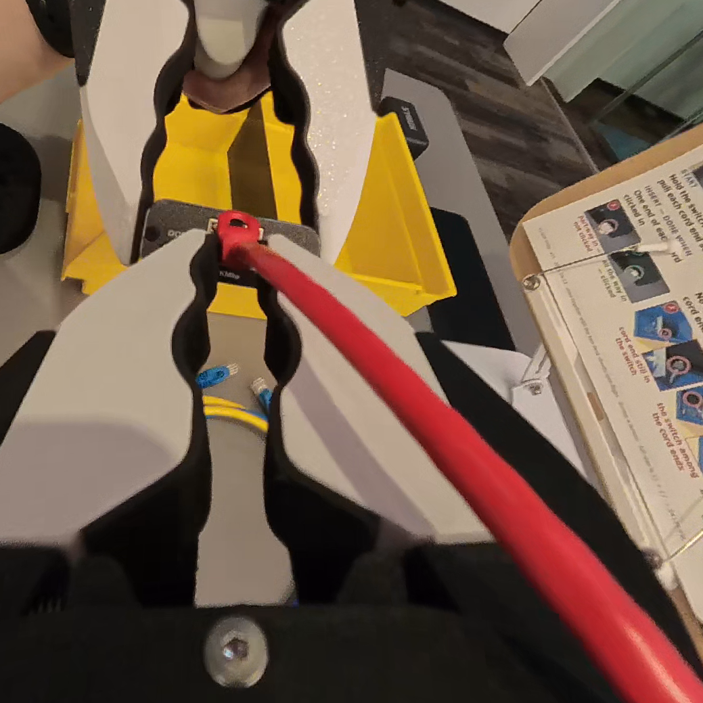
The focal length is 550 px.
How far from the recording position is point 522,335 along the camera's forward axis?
671mm

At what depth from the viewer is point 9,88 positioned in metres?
0.266

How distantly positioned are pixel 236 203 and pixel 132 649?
46.8cm

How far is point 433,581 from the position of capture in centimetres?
6.8

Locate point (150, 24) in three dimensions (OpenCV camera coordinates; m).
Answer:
(-0.061, -0.100, 0.146)

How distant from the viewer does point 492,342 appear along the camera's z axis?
633mm

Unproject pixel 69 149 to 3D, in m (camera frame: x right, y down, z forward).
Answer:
(-0.245, -0.175, 0.415)

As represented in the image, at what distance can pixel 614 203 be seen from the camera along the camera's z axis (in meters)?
0.449

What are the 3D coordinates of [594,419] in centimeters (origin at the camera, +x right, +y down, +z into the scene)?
(15.2, 3.8, 40.7)

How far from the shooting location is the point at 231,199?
0.489 metres

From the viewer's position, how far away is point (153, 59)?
0.146 meters

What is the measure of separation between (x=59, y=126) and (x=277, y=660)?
49.5 centimetres

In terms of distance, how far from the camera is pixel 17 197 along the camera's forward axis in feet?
1.155

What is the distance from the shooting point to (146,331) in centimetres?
9.1
